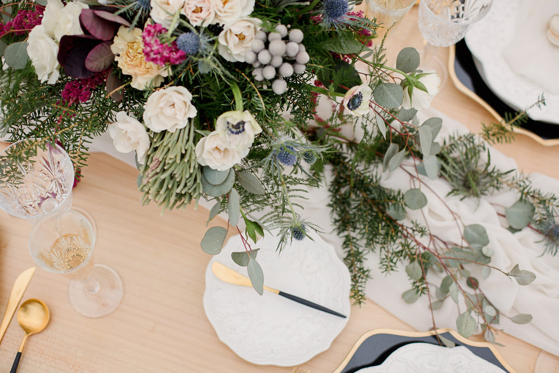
I'm about to grab the white plate located at (275, 312). How wide is it in millimetres? Just the number. -> 173
The white rose located at (43, 55) and the gold cutlery located at (246, 282): which is further from the camera? -> gold cutlery
Decide: the black knife handle located at (310, 303) or the gold cutlery located at (246, 282), larger in actual size. -> gold cutlery
Estimate the physical length of the cream rose located at (136, 60) from the picture. (in millimetres) Just the number. -> 54
Which of these is closer to the viewer: the cream rose located at (136, 60) or the white plate located at (275, 312)? -> cream rose
